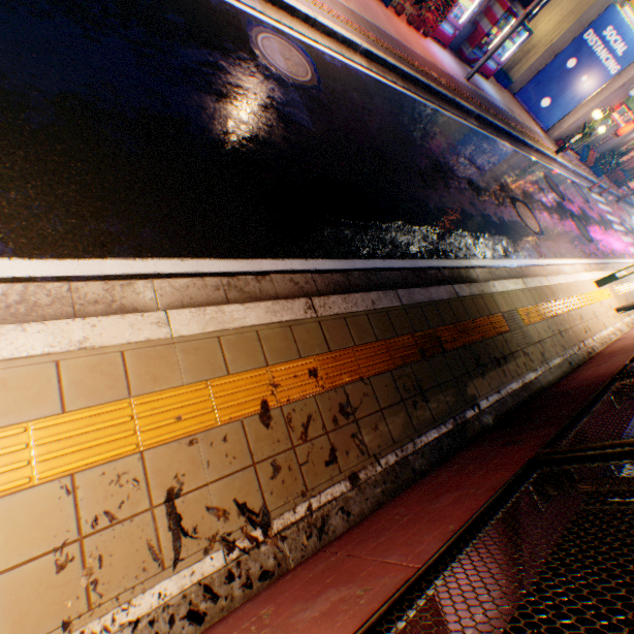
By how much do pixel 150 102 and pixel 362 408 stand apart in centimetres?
396

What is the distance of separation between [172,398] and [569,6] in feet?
74.2

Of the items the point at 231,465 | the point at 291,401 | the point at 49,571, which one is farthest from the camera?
the point at 291,401

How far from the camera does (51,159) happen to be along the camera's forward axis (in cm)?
276

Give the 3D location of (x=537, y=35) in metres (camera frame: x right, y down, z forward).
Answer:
(10.59, -13.49, 15.58)

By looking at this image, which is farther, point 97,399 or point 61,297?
point 61,297

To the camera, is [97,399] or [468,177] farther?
[468,177]

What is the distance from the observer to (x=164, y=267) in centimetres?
290

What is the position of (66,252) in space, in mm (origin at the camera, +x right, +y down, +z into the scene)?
(-1895, -488, 2525)

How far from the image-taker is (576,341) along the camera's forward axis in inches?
274

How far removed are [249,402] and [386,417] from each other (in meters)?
1.42

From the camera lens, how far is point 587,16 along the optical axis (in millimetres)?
14237

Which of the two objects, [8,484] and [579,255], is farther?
[579,255]

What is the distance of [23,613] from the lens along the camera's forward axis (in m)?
1.57

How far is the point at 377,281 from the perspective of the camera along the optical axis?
4.43 m

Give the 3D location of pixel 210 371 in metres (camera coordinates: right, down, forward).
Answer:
(-0.80, 0.41, 2.51)

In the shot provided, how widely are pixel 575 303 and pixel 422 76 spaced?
7403 millimetres

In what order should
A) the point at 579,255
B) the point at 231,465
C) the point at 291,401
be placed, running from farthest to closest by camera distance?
the point at 579,255, the point at 291,401, the point at 231,465

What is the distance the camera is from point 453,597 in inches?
64.8

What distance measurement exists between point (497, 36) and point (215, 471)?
18043 millimetres

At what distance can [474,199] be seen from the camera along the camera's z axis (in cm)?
789

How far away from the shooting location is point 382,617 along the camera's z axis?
1.32m

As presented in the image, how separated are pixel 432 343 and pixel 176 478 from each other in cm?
319
